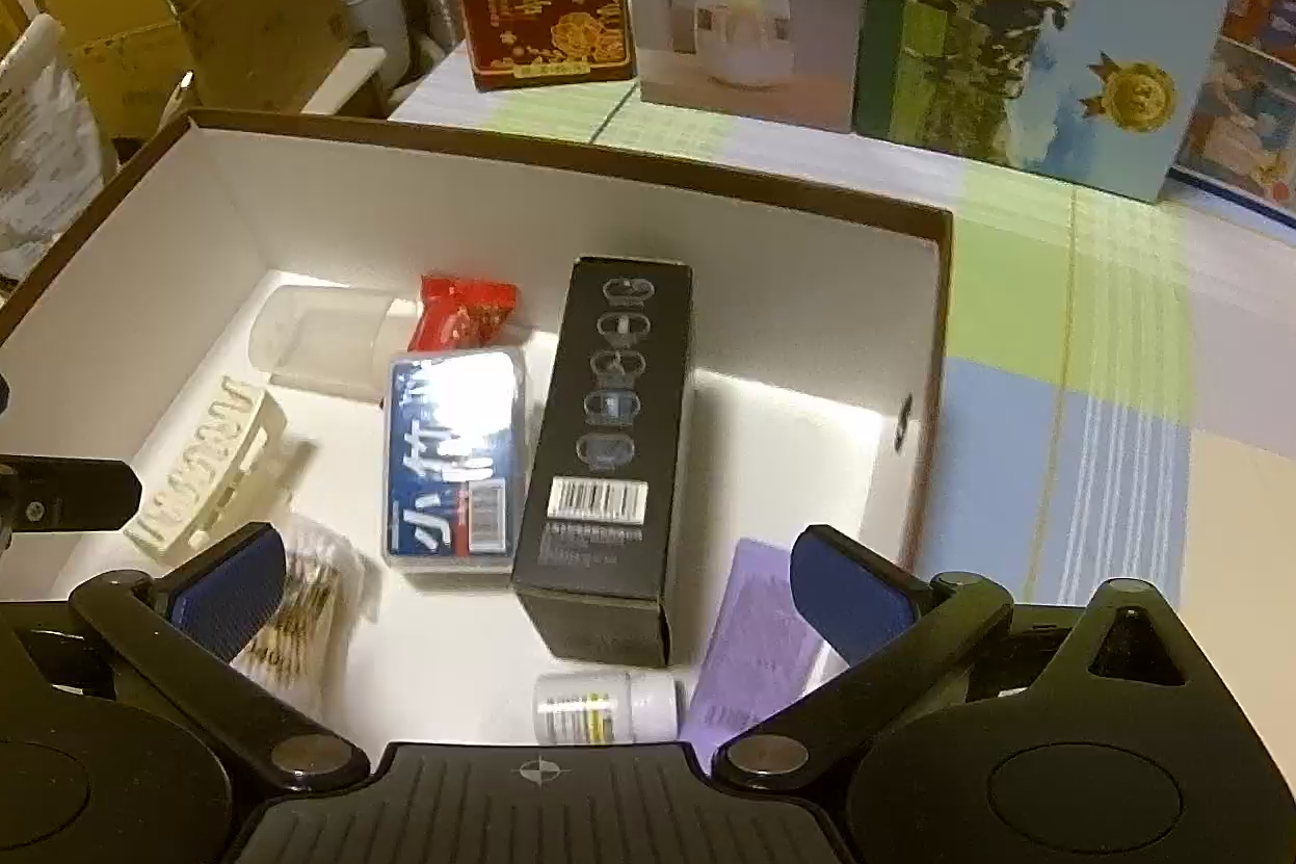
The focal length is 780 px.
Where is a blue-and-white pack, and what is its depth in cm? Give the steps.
Pixel: (456, 406)
Edge pixels: (455, 350), (455, 569)
Size in pixels = 569 − 350 = 219 px
Actual size ≈ 8.4 cm
Depth = focal length × actual size ÷ size in pixels = 780 × 8.4 ÷ 219 = 29.9 cm
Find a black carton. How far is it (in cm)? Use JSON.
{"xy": [594, 542], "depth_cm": 21.7}
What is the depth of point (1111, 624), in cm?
6.6
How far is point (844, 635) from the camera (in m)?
0.11
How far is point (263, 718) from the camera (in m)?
0.06
